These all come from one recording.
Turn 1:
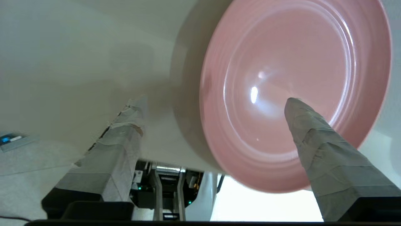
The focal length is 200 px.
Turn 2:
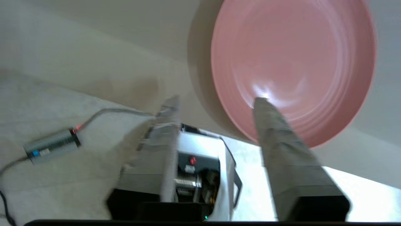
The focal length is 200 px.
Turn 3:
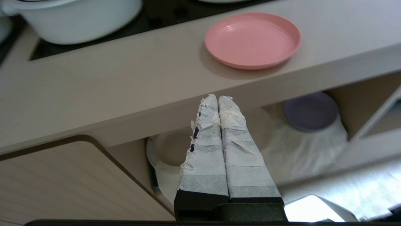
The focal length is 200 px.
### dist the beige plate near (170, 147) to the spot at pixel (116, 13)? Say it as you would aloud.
nineteen inches

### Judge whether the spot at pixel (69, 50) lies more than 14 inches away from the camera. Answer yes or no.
yes

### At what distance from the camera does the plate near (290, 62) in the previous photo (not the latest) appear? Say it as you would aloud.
nine inches

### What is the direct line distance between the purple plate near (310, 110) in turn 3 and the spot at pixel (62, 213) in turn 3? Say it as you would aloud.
thirty-eight inches

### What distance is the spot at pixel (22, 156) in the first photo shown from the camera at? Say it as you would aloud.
thirty-six inches

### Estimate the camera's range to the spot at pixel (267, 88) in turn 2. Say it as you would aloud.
nine inches

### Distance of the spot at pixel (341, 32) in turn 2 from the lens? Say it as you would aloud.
ten inches

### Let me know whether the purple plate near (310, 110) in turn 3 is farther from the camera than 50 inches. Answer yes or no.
no

